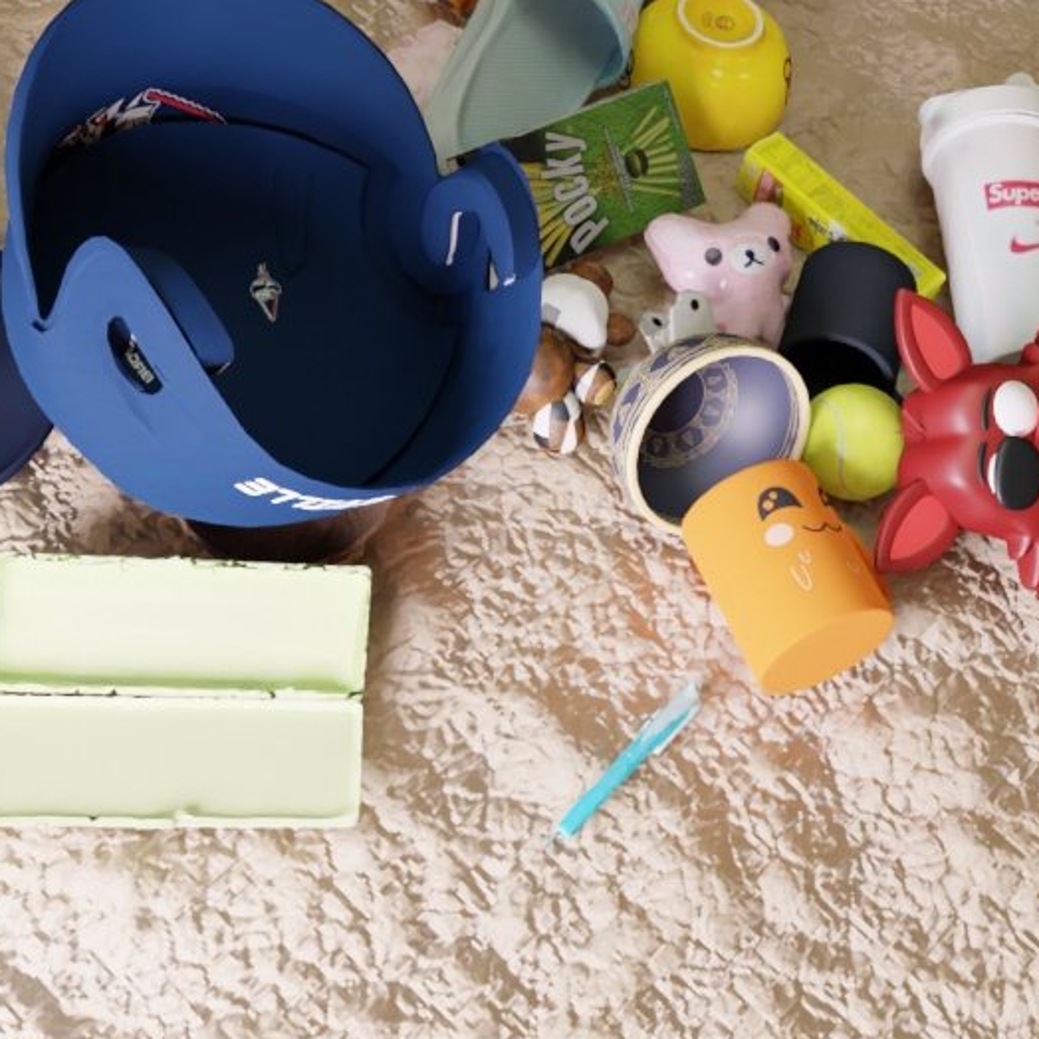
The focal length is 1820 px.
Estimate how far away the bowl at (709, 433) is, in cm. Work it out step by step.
Edges: (620, 484), (801, 375)
Actual span: about 11.5 cm
Span in the image = sqrt((801 - 620)^2 + (484 - 375)^2) = 211 px
Depth = focal length * actual span / span in the image = 1820 * 11.5 / 211 = 99.2 cm
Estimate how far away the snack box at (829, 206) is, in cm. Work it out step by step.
Edges: (751, 145), (930, 299)
Actual span: about 14.8 cm
Span in the image = sqrt((930 - 751)^2 + (299 - 145)^2) = 236 px
Depth = focal length * actual span / span in the image = 1820 * 14.8 / 236 = 114.1 cm
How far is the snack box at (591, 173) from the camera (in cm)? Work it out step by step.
Edges: (533, 200), (686, 138)
Actual span: about 9.9 cm
Span in the image = sqrt((686 - 533)^2 + (200 - 138)^2) = 165 px
Depth = focal length * actual span / span in the image = 1820 * 9.9 / 165 = 109.2 cm
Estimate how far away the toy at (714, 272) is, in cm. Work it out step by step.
Edges: (648, 250), (795, 250)
Actual span: about 8.8 cm
Span in the image = 795 - 648 = 147 px
Depth = focal length * actual span / span in the image = 1820 * 8.8 / 147 = 109.0 cm
